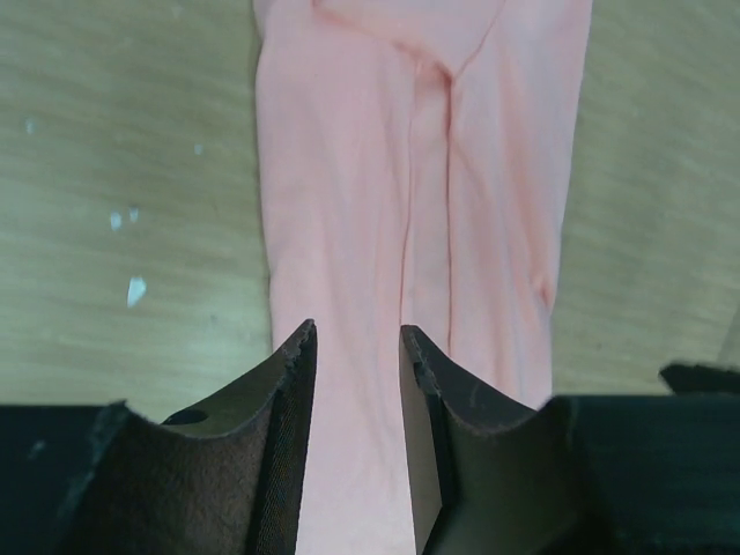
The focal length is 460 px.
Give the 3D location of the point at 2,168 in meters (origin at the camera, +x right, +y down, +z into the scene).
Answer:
(-0.189, -0.058, 0.231)

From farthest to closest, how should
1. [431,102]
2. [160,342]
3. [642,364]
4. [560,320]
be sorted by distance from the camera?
1. [642,364]
2. [560,320]
3. [431,102]
4. [160,342]

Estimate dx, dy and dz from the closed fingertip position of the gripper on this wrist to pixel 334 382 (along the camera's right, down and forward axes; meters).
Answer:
(-0.022, 0.053, 0.167)

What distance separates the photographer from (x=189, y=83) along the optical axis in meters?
0.25

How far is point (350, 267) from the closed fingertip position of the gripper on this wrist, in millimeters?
156

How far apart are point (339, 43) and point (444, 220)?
0.13 meters

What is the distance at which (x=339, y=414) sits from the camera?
1.060ft

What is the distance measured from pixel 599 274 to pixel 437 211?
16.2cm

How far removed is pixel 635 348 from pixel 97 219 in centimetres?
43.2

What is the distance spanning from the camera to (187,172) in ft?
0.85

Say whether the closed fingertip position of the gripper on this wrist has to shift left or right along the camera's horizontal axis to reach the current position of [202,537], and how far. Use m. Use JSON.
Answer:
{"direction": "left", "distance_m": 0.018}

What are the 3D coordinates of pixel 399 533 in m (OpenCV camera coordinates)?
(0.023, 0.204, 0.362)

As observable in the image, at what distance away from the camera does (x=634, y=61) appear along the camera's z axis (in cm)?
34.5

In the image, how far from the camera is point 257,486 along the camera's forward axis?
71 mm

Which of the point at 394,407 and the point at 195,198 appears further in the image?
the point at 394,407

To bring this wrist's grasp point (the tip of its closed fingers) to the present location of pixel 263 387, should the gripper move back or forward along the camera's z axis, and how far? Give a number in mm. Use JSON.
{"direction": "back", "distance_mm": 56}

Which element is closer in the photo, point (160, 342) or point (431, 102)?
point (160, 342)

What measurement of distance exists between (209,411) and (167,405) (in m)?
0.23

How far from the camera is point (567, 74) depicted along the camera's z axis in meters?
0.33

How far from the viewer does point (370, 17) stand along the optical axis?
274 millimetres

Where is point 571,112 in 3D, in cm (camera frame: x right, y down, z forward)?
(14.9, -12.4, 33.5)

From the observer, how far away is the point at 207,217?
26.8 centimetres

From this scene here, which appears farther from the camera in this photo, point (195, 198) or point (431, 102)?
point (431, 102)

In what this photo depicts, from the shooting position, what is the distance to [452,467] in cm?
7.3

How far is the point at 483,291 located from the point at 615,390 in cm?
17.9

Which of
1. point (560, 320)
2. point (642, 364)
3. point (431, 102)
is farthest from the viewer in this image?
point (642, 364)

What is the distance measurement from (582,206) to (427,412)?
31.5 centimetres
